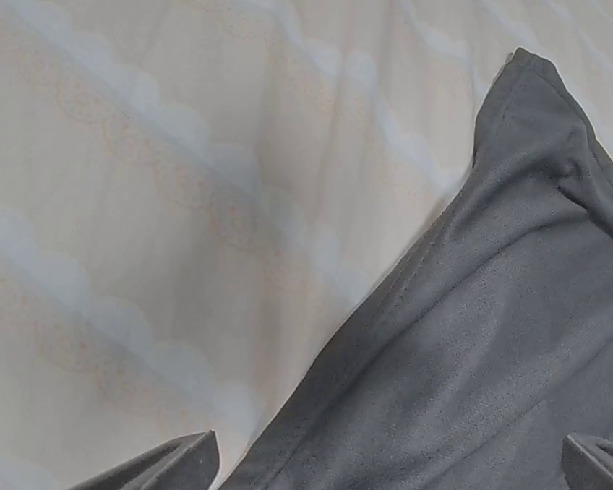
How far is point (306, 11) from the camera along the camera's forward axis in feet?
0.594

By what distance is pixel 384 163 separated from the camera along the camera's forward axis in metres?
0.179

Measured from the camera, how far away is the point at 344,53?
7.18 inches

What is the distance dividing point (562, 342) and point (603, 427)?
3.52 inches

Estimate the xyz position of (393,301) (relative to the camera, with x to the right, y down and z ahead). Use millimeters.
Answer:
(38, 25, 161)

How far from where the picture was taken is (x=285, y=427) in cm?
14.4

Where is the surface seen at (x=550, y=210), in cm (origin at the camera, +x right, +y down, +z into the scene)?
(14.4, -2.2, 19.5)

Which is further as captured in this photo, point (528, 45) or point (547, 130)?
point (528, 45)

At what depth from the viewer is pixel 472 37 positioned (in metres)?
0.210

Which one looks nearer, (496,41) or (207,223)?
(207,223)

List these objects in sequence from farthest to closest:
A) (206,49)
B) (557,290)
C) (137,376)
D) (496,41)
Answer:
(496,41) > (557,290) > (206,49) > (137,376)

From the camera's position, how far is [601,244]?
21.0 centimetres

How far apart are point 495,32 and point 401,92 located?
0.346 ft

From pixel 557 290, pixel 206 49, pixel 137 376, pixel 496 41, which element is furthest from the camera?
pixel 496 41

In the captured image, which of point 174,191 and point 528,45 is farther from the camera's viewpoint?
point 528,45

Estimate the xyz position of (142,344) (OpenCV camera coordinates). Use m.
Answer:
(-0.064, 0.037, 0.142)

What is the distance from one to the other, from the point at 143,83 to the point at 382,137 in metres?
0.113

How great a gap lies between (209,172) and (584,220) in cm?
22.8

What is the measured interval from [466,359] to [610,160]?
0.207 m

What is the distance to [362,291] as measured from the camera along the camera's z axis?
16.6cm

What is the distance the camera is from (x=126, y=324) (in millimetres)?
141

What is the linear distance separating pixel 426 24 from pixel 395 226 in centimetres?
13.2

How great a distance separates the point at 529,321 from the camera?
7.13 inches
